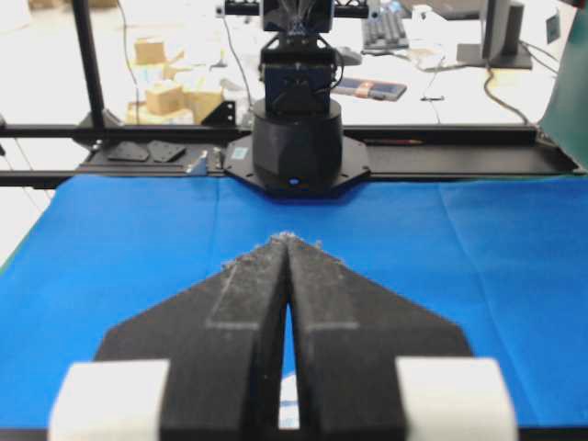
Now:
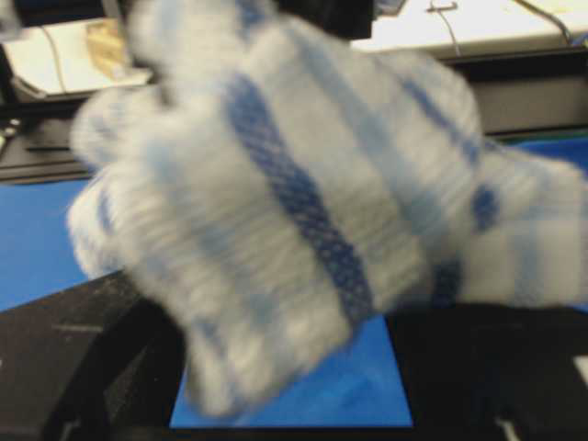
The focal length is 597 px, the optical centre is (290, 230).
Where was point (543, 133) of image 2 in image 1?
[492, 176]
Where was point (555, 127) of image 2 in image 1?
[501, 173]
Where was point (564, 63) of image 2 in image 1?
[518, 138]
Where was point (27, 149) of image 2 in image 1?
[109, 158]
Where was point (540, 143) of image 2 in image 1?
[491, 182]
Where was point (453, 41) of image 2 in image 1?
[438, 121]
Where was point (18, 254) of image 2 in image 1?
[107, 217]
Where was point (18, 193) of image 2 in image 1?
[105, 182]
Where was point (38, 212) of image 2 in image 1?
[120, 195]
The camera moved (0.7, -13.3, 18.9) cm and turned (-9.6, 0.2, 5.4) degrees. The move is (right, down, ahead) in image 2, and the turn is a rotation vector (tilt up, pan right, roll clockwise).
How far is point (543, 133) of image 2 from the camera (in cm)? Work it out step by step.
Match in image 1: (492, 176)
Lens distortion: small
Without the rotation = (492, 176) rotated by (9.6, -0.2, -5.4) degrees = (485, 53)
Disparity in y = 53 - 133 = -80 px
Pixels from centre = 53 - 230 = -177 px
Depth = (focal length × move down - pixels from centre × move ahead) / disparity = (597 × (-13.3) - (-177) × 18.9) / (-80) = (-7940.1 - (-3345.3)) / (-80) = -4594.8 / (-80) = 57.4 cm
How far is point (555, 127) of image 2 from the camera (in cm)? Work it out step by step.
Match in image 1: (501, 173)
Lens distortion: small
Without the rotation = (501, 173) rotated by (9.6, -0.2, -5.4) degrees = (494, 49)
Disparity in y = 49 - 127 = -78 px
Pixels from centre = 49 - 230 = -181 px
Depth = (focal length × move down - pixels from centre × move ahead) / disparity = (597 × (-13.3) - (-181) × 18.9) / (-78) = (-7940.1 - (-3420.9)) / (-78) = -4519.2 / (-78) = 57.9 cm
